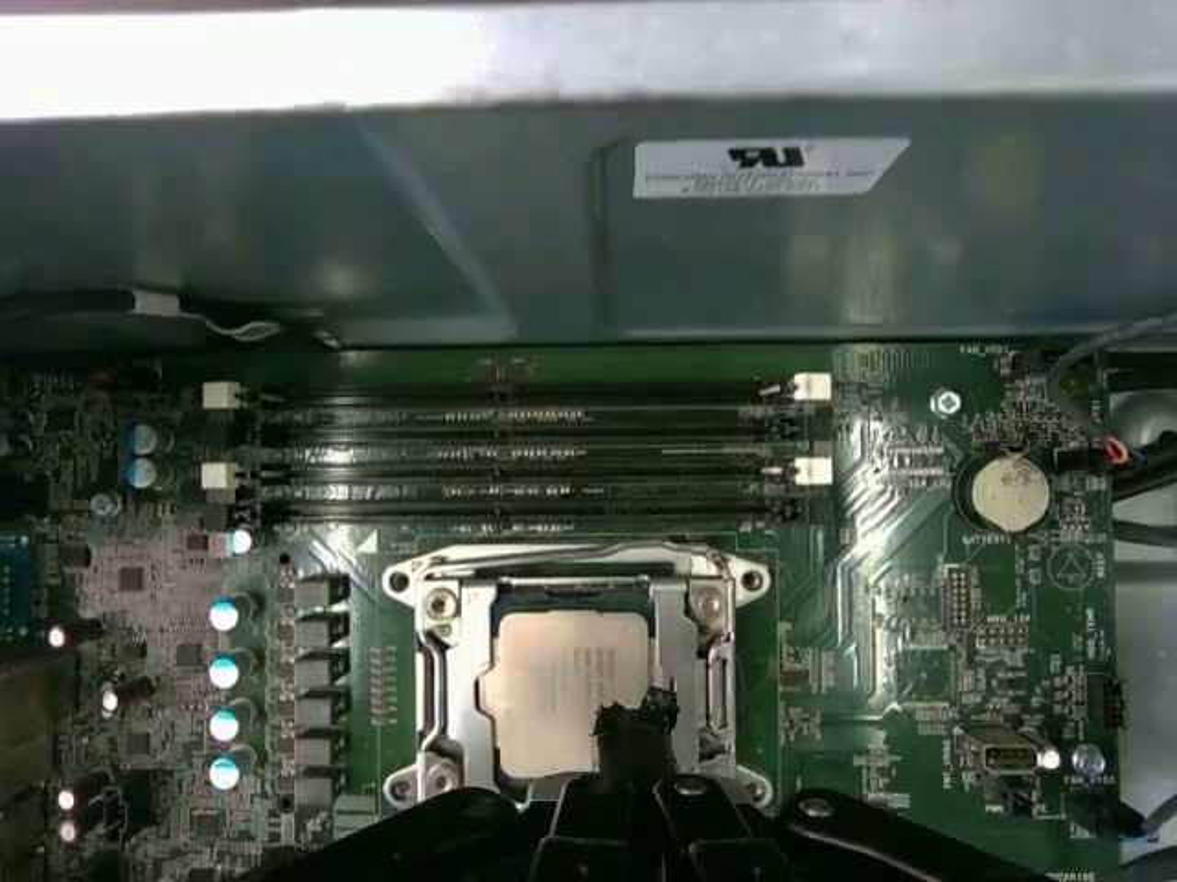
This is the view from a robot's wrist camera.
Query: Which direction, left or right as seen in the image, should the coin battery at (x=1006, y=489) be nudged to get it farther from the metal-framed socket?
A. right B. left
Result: A. right
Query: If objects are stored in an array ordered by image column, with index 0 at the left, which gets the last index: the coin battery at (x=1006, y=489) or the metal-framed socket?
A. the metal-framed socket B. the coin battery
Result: B. the coin battery
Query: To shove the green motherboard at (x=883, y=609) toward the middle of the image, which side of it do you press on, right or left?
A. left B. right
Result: B. right
